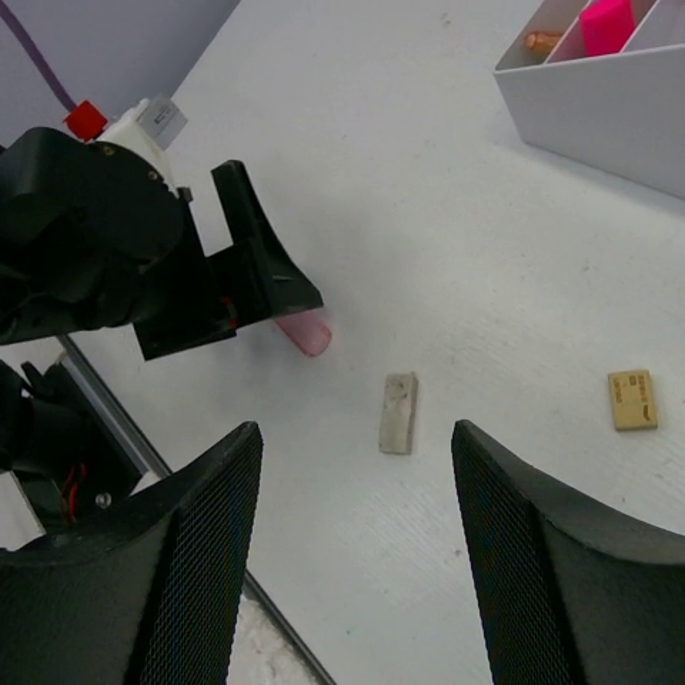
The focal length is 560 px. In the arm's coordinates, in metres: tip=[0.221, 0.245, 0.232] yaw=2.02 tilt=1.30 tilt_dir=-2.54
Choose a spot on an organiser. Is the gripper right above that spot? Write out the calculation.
Organiser: at (641, 113)
Where the gripper would land: (540, 507)
Error right in the image: about 0.092 m
Error up in the image: about 0.192 m
Image right, in the arm's axes = (cos(yaw), sin(yaw)) = (cos(2.02), sin(2.02)) = (-0.434, 0.901)
Image up, in the arm's axes = (-sin(yaw), cos(yaw)) = (-0.901, -0.434)
Move = error right * image right + error up * image up = 0.092 * (-0.434, 0.901) + 0.192 * (-0.901, -0.434) = (-0.213, 0.000) m
New position = tip + move = (0.221, 0.245) + (-0.213, 0.000) = (0.008, 0.245) m
Length of the move = sqrt((-0.213)^2 + 0.000^2) = 0.213 m
Lined up (within 0.02 m)? 0.213 >= 0.02, so no
